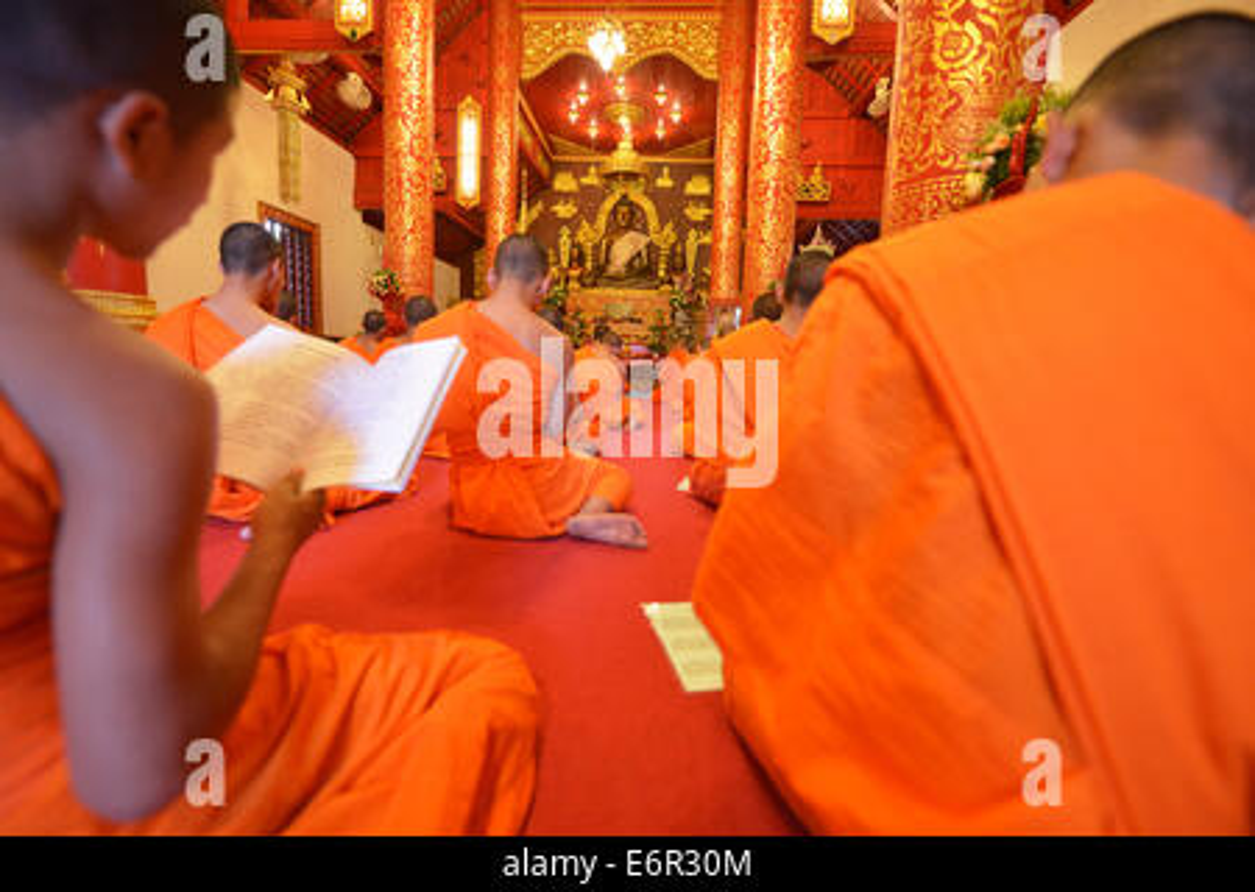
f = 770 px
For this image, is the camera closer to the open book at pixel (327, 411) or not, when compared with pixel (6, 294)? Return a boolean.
false
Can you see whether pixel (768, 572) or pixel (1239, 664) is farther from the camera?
pixel (768, 572)
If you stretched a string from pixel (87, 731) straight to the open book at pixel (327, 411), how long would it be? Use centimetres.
35.7 centimetres
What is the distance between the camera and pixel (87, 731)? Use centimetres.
52.0 centimetres
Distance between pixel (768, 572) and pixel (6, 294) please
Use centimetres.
66.3 centimetres
